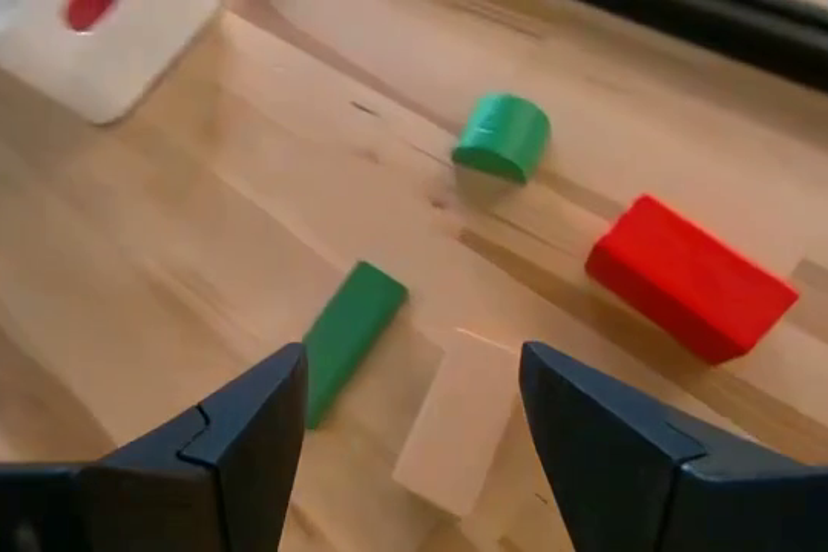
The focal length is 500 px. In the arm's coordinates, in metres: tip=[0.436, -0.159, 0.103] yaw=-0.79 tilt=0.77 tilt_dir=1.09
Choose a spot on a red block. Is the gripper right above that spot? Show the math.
Red block: pixel (686, 281)
Going straight down, the gripper lands at: (466, 402)
Offset right in the image ≈ 0.080 m
Offset up in the image ≈ 0.039 m
Image right, in the arm's axes = (cos(yaw), sin(yaw)) = (cos(-0.79), sin(-0.79)) = (0.704, -0.710)
Image up, in the arm's axes = (-sin(yaw), cos(yaw)) = (0.710, 0.704)
Move = offset right × image right + offset up × image up = 0.080 × (0.704, -0.710) + 0.039 × (0.710, 0.704) = (0.084, -0.029) m
Goal = tip + move = (0.436, -0.159) + (0.084, -0.029) = (0.520, -0.188) m
Length of the move = √(0.084² + (-0.029)²) = 0.089 m
Lined up (within 0.02 m)? 0.089 ≥ 0.02, so no
